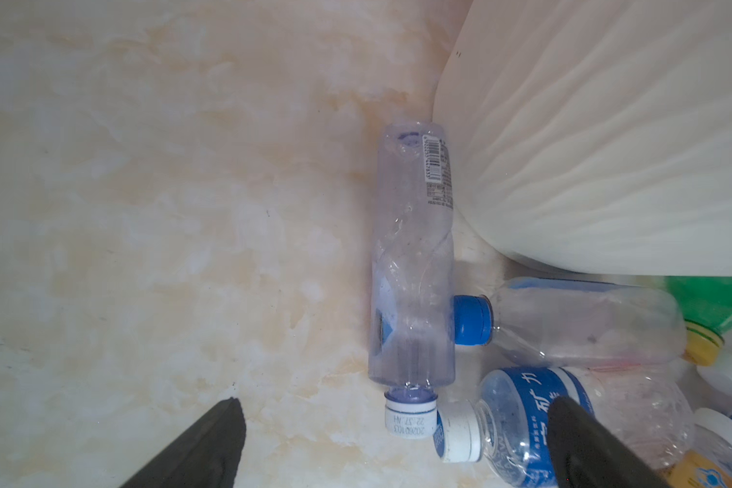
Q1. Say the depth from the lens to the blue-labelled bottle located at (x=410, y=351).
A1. 18.9 centimeters.

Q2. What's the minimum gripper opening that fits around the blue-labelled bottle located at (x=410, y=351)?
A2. 5.1 centimeters.

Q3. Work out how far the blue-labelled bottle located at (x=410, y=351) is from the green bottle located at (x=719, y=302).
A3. 25.0 centimeters.

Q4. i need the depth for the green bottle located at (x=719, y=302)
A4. 25.1 centimeters.

